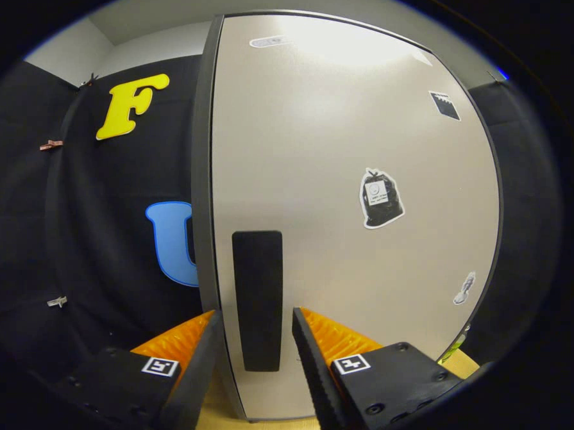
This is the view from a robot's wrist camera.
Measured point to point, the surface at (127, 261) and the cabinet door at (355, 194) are 67.1 centimetres apart.
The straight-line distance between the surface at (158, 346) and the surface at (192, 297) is 57.5 centimetres.
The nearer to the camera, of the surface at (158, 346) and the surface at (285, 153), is the surface at (158, 346).
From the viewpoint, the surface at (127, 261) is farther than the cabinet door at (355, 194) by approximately 34.3 centimetres.
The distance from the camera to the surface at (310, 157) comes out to 15.6 centimetres.
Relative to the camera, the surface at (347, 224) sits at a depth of 17.6 centimetres.
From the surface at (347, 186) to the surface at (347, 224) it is 3.8 centimetres.
